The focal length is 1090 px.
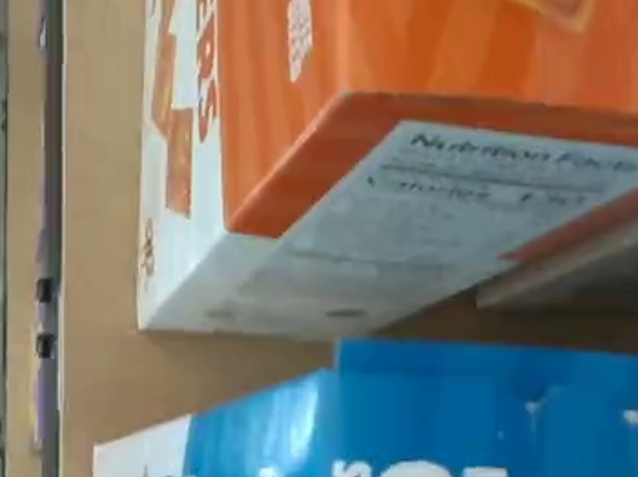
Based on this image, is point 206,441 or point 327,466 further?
point 206,441

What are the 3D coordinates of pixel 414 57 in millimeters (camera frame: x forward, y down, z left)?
(156, -25, -13)

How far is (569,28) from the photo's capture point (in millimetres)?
163

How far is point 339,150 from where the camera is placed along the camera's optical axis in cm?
17.7

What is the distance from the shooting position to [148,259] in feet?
1.08

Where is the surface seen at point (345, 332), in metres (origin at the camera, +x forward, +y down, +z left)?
(0.339, 0.029, -0.008)

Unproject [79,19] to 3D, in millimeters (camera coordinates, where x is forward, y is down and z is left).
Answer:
(366, -71, 78)

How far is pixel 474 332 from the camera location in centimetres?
37.5

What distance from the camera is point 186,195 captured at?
26.9 cm

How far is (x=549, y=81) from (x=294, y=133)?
0.136 ft

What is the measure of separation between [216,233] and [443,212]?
0.05 metres

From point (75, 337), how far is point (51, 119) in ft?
0.31

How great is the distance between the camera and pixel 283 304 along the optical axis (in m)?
0.30

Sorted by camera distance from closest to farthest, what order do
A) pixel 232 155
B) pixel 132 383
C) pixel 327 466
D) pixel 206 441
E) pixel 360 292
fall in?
1. pixel 327 466
2. pixel 206 441
3. pixel 232 155
4. pixel 360 292
5. pixel 132 383

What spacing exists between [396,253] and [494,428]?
9.4 cm

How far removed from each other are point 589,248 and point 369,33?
16.5 centimetres

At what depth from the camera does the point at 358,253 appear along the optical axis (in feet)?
0.79

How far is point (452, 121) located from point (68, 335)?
0.675 ft

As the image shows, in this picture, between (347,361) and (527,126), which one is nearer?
(347,361)

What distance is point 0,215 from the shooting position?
105.1 cm

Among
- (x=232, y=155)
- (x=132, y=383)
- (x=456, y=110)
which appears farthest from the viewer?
(x=132, y=383)

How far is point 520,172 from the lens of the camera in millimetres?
184

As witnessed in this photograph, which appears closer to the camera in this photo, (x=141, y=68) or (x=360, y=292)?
(x=360, y=292)
